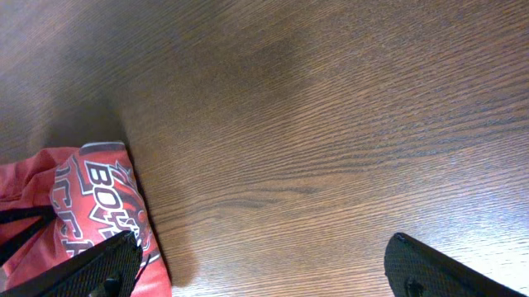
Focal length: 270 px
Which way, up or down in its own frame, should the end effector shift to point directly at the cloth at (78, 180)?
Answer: down
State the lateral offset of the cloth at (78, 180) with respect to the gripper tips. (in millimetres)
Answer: left by 181 millimetres
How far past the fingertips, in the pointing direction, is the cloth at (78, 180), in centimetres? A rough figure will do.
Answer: 15 centimetres
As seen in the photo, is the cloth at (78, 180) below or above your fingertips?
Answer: above
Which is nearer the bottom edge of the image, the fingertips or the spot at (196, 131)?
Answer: the fingertips
